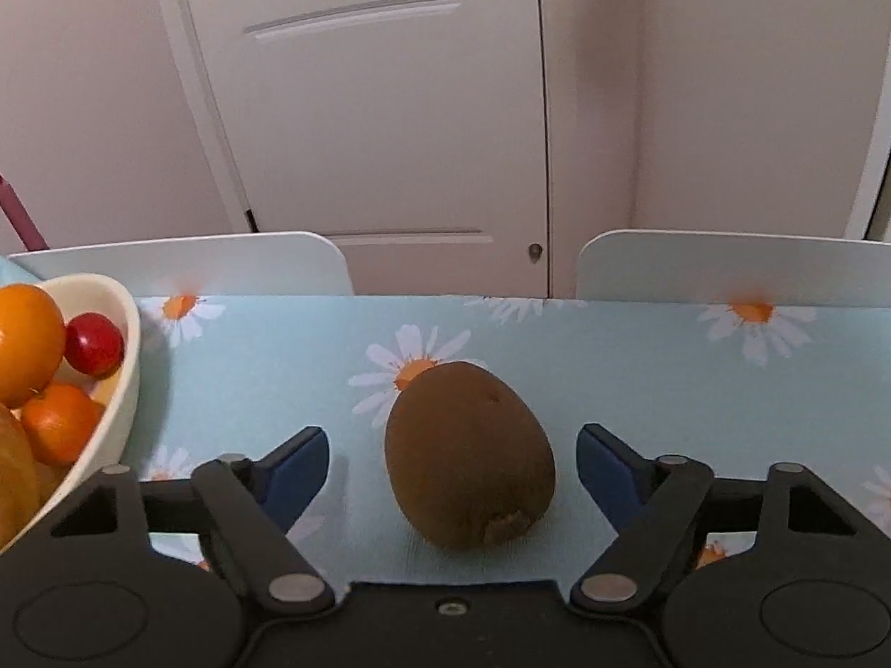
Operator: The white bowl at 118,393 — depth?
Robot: 6.7 inches.
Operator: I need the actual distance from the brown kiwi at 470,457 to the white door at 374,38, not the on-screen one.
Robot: 40.4 inches.
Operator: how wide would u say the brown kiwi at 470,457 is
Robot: 1.9 inches.
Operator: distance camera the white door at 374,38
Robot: 37.8 inches.
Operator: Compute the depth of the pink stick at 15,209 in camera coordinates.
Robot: 14.5 inches.
